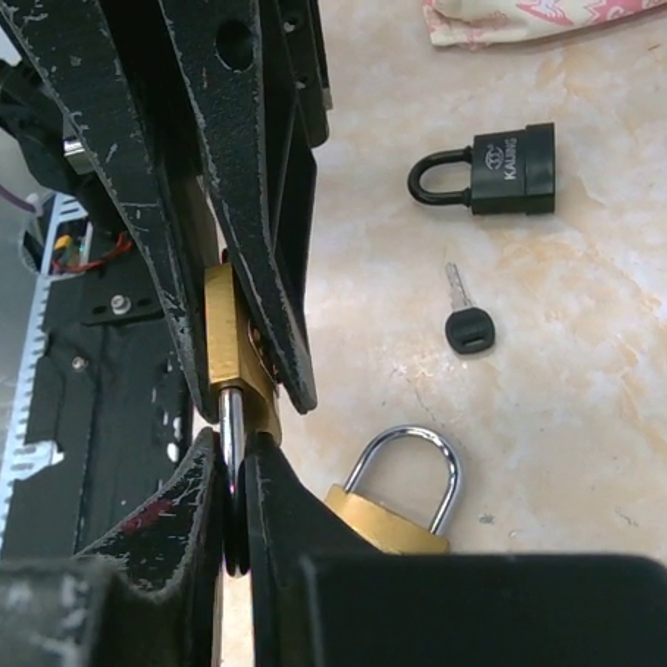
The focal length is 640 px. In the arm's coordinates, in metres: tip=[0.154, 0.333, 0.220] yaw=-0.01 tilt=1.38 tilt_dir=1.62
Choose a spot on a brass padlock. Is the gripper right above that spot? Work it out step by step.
Brass padlock: at (391, 532)
Where the gripper would land: (243, 444)
Error right in the image ≈ 0.018 m
Error up in the image ≈ 0.023 m (as if seen from straight overhead; perspective puts the point's pixel below the landing spot)
Image right, in the arm's axes = (cos(yaw), sin(yaw)) = (cos(-0.01), sin(-0.01)) = (1.000, -0.010)
Image up, in the arm's axes = (-sin(yaw), cos(yaw)) = (0.010, 1.000)
Move = error right × image right + error up × image up = 0.018 × (1.000, -0.010) + 0.023 × (0.010, 1.000) = (0.018, 0.023) m
Target = tip + move = (0.154, 0.333) + (0.018, 0.023) = (0.172, 0.356) m
Length of the move = √(0.018² + 0.023²) = 0.029 m
Lined up (within 0.02 m)? 0.029 ≥ 0.02, so no
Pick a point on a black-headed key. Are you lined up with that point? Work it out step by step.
Black-headed key: at (469, 323)
Where the gripper would land: (243, 444)
Error right in the image ≈ 0.074 m
Error up in the image ≈ 0.139 m
Image right, in the arm's axes = (cos(yaw), sin(yaw)) = (cos(-0.01), sin(-0.01)) = (1.000, -0.010)
Image up, in the arm's axes = (-sin(yaw), cos(yaw)) = (0.010, 1.000)
Move = error right × image right + error up × image up = 0.074 × (1.000, -0.010) + 0.139 × (0.010, 1.000) = (0.075, 0.138) m
Target = tip + move = (0.154, 0.333) + (0.075, 0.138) = (0.229, 0.471) m
Length of the move = √(0.075² + 0.138²) = 0.157 m
Lined up (within 0.02 m)? 0.157 ≥ 0.02, so no
